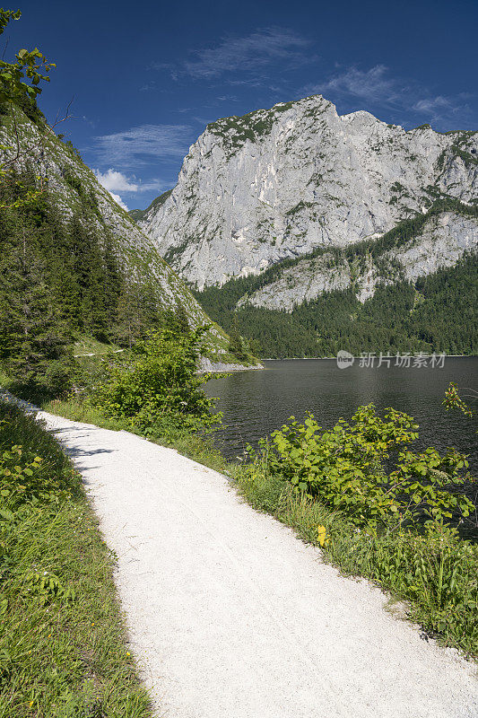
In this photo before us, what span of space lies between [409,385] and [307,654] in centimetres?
6938

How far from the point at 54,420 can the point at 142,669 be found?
15.1m

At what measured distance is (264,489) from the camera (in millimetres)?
7789

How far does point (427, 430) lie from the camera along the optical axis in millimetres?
31938

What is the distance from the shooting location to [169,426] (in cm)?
1494

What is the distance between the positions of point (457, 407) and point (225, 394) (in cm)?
4921

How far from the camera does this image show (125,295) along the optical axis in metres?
73.0

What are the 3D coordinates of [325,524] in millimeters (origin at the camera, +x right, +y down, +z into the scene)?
(1640, 3118, 6387)

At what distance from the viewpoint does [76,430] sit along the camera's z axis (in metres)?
14.7

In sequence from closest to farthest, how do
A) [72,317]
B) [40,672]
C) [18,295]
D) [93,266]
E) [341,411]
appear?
[40,672]
[18,295]
[341,411]
[72,317]
[93,266]

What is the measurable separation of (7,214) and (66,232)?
2636 centimetres

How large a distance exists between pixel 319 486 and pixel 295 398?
4430cm

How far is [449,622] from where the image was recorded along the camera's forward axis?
13.1 feet

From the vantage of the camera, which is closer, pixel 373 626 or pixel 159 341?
pixel 373 626

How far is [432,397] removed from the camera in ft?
165

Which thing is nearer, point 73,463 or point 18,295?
point 73,463

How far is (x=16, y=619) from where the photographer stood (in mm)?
3393

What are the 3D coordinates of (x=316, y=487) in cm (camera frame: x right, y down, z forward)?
(174, 290, 762)

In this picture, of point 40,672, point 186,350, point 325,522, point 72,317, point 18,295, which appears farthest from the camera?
point 72,317

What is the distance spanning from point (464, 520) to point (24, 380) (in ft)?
89.6

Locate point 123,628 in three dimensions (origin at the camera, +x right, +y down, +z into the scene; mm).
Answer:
(-1359, 3165, 3980)

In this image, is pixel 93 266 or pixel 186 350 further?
pixel 93 266

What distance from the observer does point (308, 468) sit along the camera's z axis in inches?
299
